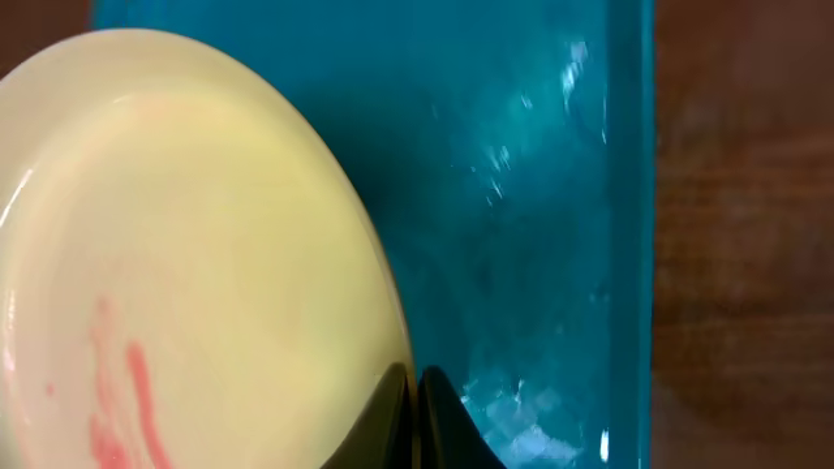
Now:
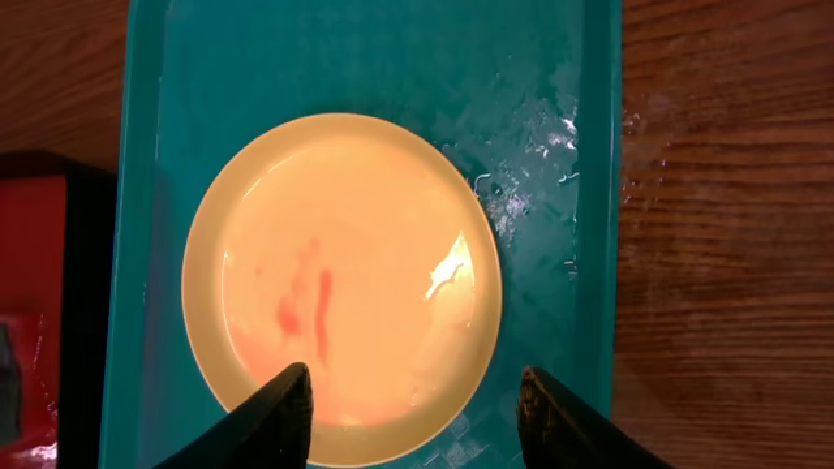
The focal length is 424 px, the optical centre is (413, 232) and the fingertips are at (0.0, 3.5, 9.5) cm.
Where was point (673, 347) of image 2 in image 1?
[707, 365]
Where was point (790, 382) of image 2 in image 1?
[825, 392]
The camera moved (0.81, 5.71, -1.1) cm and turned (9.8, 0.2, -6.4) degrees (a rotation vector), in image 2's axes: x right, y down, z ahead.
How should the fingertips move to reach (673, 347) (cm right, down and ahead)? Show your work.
Same point in image 1: (707, 365)
Lens distortion: small
With the camera's turn undone = (707, 365) rotated by (-9.8, -0.2, 6.4) degrees = (706, 485)
Disparity in y = 485 - 347 = 138 px
Pixels from centre = 485 - 232 = 253 px
Depth = (focal length * move down - pixels from centre * move ahead) / disparity = (424 * 5.71 - 253 * (-1.1)) / 138 = (2421.04 - (-278.3)) / 138 = 2699.34 / 138 = 19.6 cm
Right of the camera = (x - centre x) * depth / focal length = (673 - 413) * 19.6 / 424 = 12.0 cm
Down from the camera = (y - centre y) * depth / focal length = (347 - 232) * 19.6 / 424 = 5.3 cm
From the fingertips = (right, down, depth) - fingertips = (12.0, 5.3, 19.6) - (0.0, 3.5, 9.5) = (12.0, 1.8, 10.1) cm
Would closing now pinch that exact spot? no
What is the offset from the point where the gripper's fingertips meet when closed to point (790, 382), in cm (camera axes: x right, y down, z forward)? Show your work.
Same point in image 1: (825, 392)
Lens distortion: small
With the camera's turn undone = (825, 392) rotated by (-9.8, -0.2, 6.4) degrees = (835, 532)
Disparity in y = 532 - 382 = 150 px
Pixels from centre = 532 - 232 = 300 px
Depth = (focal length * move down - pixels from centre * move ahead) / disparity = (424 * 5.71 - 300 * (-1.1)) / 150 = (2421.04 - (-330)) / 150 = 2751.04 / 150 = 18.3 cm
Right of the camera ≈ 16.5 cm
Down from the camera ≈ 6.5 cm
From the fingertips = (right, down, depth) - fingertips = (16.5, 6.5, 18.3) - (0.0, 3.5, 9.5) = (16.5, 3.0, 8.8) cm
Would closing now pinch that exact spot? no
